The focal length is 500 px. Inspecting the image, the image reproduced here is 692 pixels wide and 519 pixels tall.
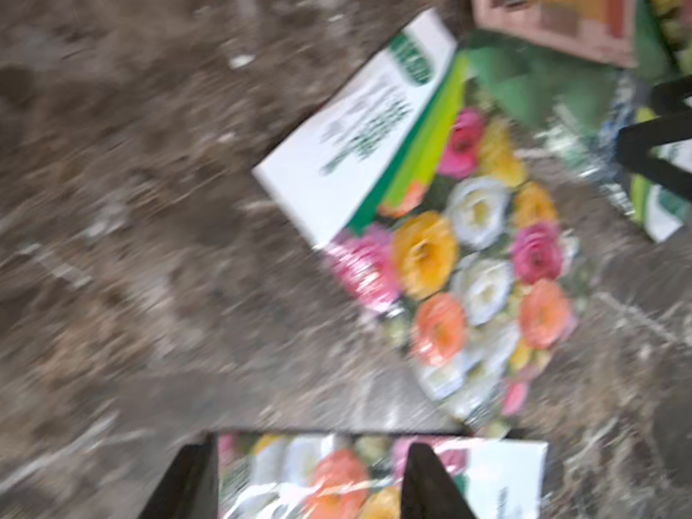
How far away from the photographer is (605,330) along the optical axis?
303 mm

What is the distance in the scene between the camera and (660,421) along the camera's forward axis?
32.7 centimetres

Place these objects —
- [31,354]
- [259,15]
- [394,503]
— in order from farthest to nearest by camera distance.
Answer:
[394,503] → [259,15] → [31,354]

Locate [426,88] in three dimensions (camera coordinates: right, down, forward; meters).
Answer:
(0.037, -0.077, 0.236)

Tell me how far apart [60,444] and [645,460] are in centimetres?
30.9

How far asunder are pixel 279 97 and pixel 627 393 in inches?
9.93

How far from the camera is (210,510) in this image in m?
0.093

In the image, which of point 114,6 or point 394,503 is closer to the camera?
point 114,6

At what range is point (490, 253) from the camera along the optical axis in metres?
0.262

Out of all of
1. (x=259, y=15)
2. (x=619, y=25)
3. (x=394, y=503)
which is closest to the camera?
(x=259, y=15)

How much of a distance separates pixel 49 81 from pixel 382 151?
139 millimetres

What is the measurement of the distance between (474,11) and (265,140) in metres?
0.129

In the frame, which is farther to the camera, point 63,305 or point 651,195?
point 651,195

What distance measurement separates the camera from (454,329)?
25.5 centimetres

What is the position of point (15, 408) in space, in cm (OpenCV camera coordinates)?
(-11.7, 4.8, 17.7)

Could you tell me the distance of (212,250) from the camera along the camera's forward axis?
0.663 ft

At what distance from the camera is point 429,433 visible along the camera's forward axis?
0.840 feet

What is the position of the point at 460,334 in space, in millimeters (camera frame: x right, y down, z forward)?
(54, 32, 257)

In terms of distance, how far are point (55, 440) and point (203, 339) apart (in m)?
0.060

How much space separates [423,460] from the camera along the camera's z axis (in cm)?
9.3

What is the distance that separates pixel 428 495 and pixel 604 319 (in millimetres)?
253

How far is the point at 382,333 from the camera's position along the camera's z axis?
23.9 centimetres
